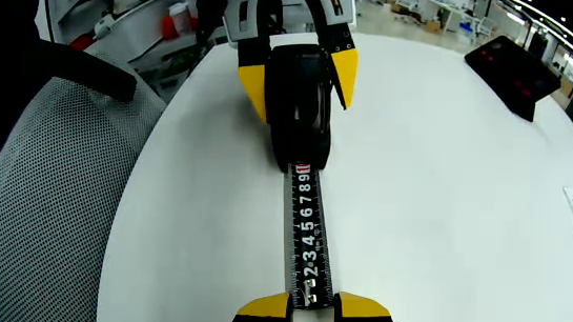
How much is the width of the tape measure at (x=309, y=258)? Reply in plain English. About 0.8 inches.
